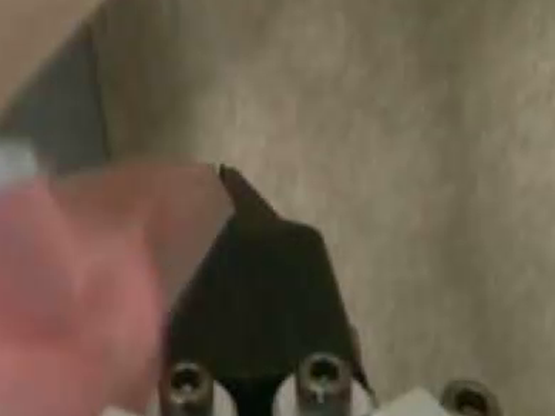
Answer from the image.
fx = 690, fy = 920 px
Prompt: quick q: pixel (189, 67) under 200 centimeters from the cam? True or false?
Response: True

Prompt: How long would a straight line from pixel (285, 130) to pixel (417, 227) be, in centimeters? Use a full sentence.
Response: In the real scene, pixel (285, 130) and pixel (417, 227) are separated by 13.8 centimeters, point to point.

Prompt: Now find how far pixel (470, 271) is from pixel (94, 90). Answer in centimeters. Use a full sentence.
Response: Measured in 3D, the distance from pixel (94, 90) to pixel (470, 271) is 45.9 centimeters.

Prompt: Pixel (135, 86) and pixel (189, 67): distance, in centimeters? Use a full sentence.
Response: The direct distance between pixel (135, 86) and pixel (189, 67) works out to 9.1 centimeters.

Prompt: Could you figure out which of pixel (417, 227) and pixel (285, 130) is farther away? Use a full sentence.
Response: From the camera's viewpoint, the farther of pixel (417, 227) and pixel (285, 130) is pixel (285, 130).

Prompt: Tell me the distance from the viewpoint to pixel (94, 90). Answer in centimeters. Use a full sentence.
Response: From the look of it, pixel (94, 90) is 77.7 centimeters from the camera.

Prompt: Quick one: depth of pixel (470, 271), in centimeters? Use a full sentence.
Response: The distance between the lens and pixel (470, 271) is 49.7 centimeters.

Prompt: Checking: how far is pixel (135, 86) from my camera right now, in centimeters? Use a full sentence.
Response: Pixel (135, 86) is at a depth of 74.9 centimeters.

